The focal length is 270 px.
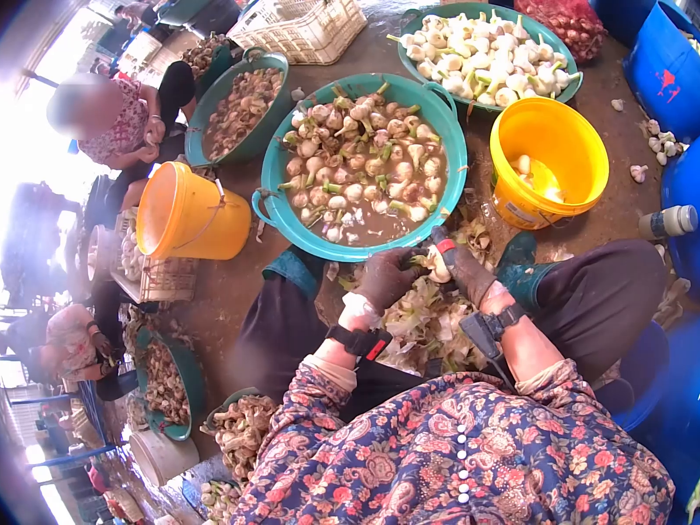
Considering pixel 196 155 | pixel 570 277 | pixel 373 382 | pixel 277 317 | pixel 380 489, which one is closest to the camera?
pixel 380 489

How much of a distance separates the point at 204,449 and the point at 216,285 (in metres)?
0.809

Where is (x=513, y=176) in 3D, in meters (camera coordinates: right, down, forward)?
(0.290, -0.158, 0.404)

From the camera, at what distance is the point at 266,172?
730 millimetres

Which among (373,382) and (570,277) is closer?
(570,277)

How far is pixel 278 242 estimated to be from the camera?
2.872ft

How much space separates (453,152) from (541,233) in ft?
1.082

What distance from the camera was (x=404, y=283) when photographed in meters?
0.391

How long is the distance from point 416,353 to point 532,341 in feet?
1.144

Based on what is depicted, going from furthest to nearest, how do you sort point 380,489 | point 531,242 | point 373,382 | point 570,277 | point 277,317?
1. point 531,242
2. point 277,317
3. point 373,382
4. point 570,277
5. point 380,489

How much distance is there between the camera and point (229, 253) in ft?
2.992

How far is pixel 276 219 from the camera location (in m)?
0.682

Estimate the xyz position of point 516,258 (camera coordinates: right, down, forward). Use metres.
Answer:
(0.402, -0.011, 0.565)

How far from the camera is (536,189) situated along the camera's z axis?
0.604 meters

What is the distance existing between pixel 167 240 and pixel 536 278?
2.849ft

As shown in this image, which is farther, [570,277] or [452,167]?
[452,167]

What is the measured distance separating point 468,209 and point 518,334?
0.440 metres

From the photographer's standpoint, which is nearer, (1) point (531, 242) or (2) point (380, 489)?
(2) point (380, 489)

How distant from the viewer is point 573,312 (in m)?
0.282

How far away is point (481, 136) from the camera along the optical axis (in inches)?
25.68

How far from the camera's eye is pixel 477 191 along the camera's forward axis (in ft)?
2.168

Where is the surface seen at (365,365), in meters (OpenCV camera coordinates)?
(0.026, 0.192, 0.479)

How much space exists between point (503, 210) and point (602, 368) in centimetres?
46.8
